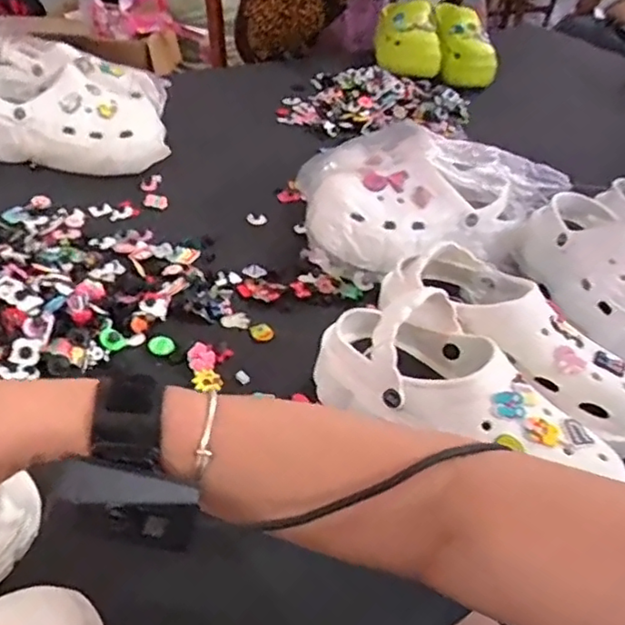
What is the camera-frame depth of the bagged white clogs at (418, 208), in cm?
78.7
